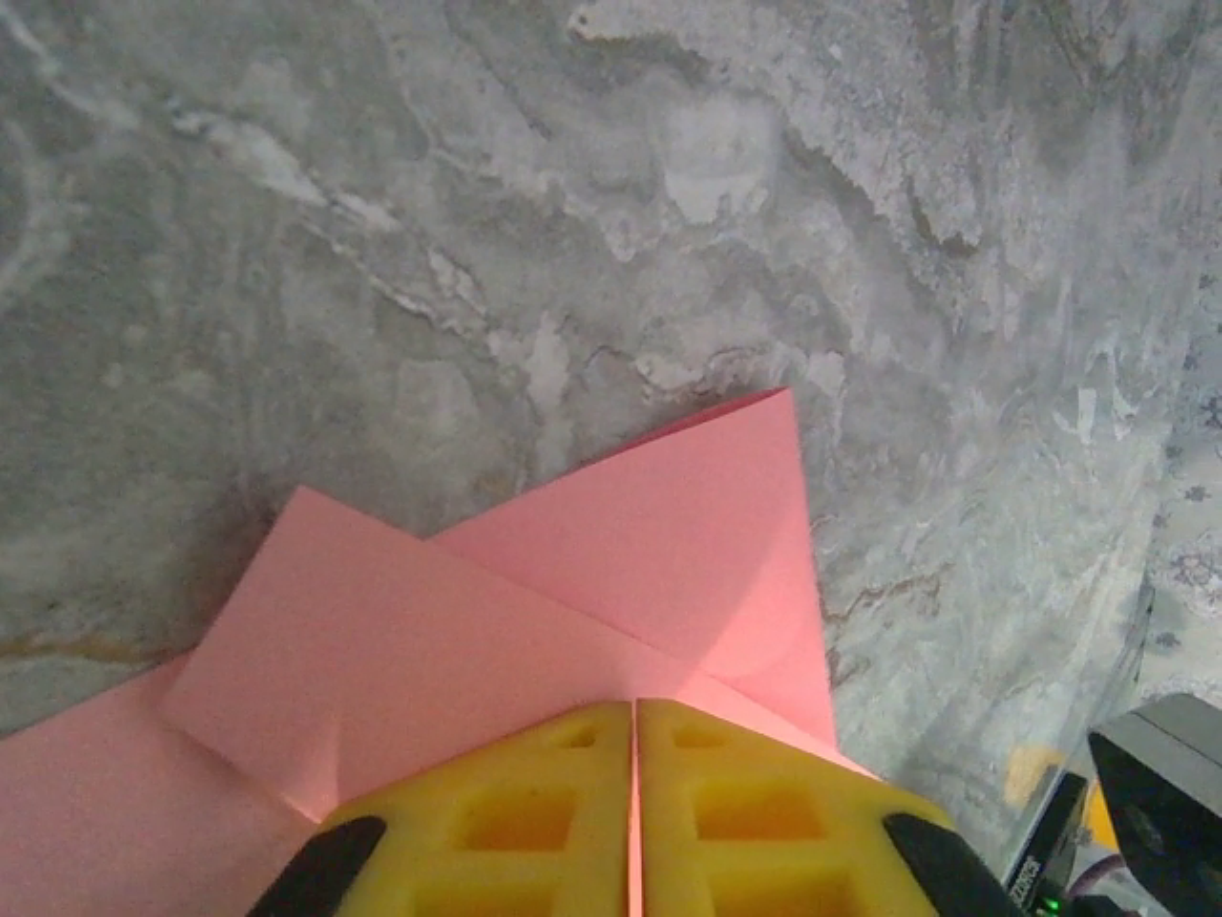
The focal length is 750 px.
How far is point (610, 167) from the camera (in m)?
0.079
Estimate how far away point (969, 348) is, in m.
0.168
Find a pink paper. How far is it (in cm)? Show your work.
Location: (676, 539)
Edge pixels: (636, 636), (760, 393)
Size in pixels = √((760 - 636)² + (636 - 393)²) = 273 px
True size ≈ 3.8 cm
Distance = focal length · true size / size in pixels = 750 · 3.8 / 273 = 10.4 cm
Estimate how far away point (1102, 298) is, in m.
0.254
